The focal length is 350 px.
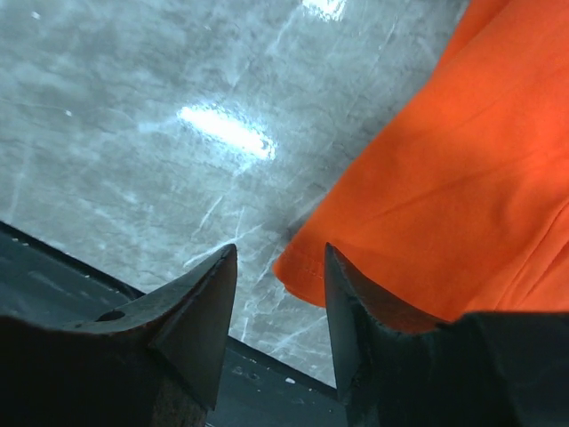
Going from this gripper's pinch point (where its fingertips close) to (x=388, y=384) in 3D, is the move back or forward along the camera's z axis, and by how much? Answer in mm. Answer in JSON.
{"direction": "back", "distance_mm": 91}

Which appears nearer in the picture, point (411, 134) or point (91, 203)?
point (411, 134)

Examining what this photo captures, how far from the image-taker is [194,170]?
0.581 feet

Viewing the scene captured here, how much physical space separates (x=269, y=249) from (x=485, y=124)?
4.58 inches

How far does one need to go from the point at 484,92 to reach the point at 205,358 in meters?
0.144

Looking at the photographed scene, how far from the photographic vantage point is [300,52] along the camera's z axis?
152 millimetres

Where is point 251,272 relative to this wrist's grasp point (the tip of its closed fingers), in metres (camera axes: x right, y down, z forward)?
(-0.017, 0.015, 0.043)

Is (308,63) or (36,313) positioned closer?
(308,63)

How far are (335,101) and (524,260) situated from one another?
111 millimetres

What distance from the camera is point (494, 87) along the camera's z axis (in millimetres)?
141

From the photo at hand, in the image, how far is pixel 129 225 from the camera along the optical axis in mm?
193

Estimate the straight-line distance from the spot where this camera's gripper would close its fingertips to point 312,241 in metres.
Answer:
0.030

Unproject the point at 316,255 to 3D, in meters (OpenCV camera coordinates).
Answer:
(0.013, 0.022, 0.175)

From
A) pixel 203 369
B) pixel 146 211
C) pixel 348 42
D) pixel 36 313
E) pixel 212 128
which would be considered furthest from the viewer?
pixel 36 313

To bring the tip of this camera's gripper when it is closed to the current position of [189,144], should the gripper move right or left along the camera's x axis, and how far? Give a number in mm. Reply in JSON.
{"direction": "left", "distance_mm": 45}

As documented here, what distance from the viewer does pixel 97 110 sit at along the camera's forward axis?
0.569 feet

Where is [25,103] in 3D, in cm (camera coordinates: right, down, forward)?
(-13.7, -5.5, 17.7)

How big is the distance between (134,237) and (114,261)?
0.023 m

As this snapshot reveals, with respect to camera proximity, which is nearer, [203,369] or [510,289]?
[203,369]

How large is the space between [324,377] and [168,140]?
0.162 metres

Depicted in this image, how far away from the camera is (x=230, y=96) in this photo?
162 millimetres

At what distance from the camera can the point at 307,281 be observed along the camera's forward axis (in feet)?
0.601

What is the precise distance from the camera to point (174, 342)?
74 millimetres

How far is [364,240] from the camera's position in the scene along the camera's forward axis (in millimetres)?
169

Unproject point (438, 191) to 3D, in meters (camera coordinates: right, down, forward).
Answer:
(0.066, -0.009, 0.155)

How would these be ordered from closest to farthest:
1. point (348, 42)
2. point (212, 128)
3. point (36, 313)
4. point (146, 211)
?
point (348, 42), point (212, 128), point (146, 211), point (36, 313)

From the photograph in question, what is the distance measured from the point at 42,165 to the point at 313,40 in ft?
0.516
